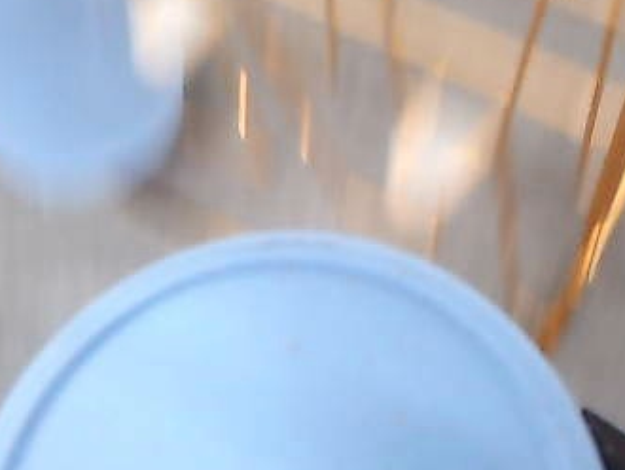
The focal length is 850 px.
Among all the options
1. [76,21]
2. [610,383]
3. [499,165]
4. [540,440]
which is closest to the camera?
[540,440]

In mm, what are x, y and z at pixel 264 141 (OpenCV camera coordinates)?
(-22, -42, 386)

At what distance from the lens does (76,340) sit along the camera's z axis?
8.8 cm

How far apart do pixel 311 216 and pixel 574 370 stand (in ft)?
0.41

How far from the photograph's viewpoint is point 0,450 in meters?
0.08

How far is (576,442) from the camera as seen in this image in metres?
0.08

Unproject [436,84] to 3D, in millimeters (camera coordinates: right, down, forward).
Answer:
(56, -68, 385)

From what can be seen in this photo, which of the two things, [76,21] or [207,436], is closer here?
[207,436]

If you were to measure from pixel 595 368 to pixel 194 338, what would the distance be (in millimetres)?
270

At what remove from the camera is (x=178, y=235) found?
374mm

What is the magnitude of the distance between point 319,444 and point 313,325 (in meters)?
0.01

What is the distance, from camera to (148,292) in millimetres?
89

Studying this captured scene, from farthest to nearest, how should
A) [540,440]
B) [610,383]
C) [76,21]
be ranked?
[610,383], [76,21], [540,440]

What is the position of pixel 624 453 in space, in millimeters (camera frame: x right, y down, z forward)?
(34, 24, 93)

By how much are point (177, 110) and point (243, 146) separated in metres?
0.05

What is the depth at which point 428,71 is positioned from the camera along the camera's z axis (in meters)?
0.39

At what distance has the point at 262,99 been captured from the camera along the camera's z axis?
0.39 meters

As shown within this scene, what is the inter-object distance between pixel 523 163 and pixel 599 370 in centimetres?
9.3

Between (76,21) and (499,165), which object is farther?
(499,165)

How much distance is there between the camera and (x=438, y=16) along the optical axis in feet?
1.31

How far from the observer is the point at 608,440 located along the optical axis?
96 mm

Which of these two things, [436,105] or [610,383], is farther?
[436,105]
